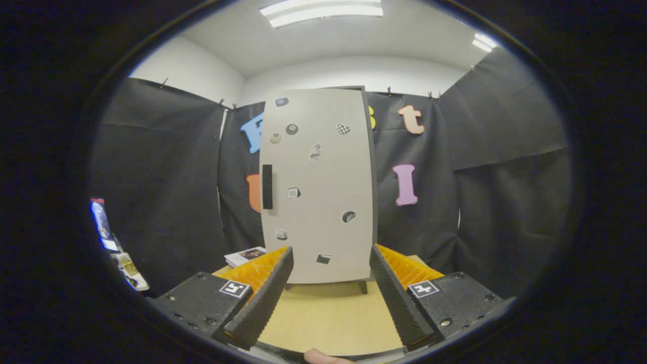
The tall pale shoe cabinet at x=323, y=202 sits 49 cm from the camera.
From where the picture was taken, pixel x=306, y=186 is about 49 cm away.
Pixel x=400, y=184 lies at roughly 102 cm from the camera.
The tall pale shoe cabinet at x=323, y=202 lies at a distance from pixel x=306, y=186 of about 8 cm.
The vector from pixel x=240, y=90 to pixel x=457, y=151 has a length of 235 cm.
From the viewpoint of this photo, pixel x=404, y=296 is 7 cm away.
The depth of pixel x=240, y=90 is 148 cm.
